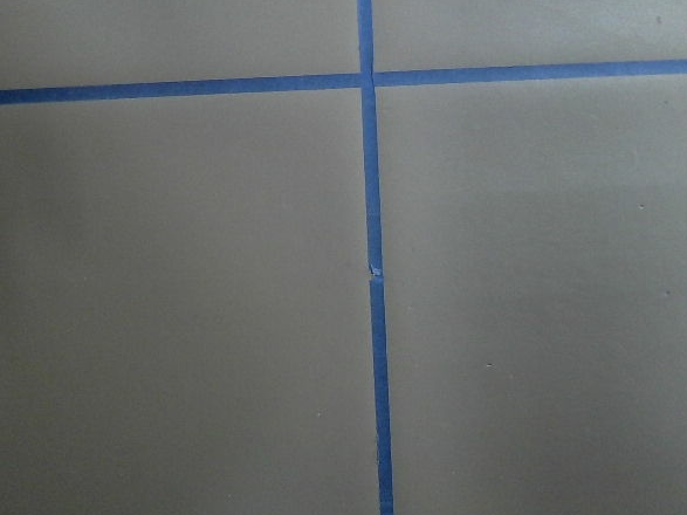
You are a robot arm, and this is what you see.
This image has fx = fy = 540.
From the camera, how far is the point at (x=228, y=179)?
Approx. 381 millimetres.

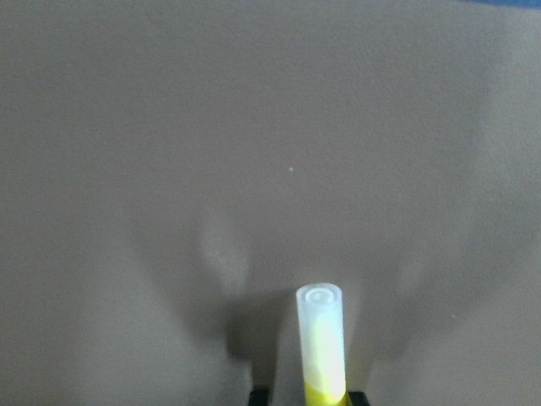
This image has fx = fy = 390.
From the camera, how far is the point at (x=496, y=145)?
Approx. 127 millimetres.

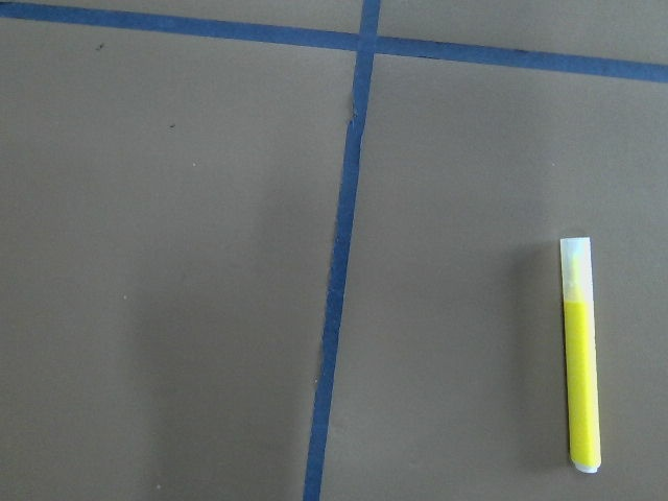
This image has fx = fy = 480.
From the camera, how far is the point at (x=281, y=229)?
Approx. 289 millimetres.

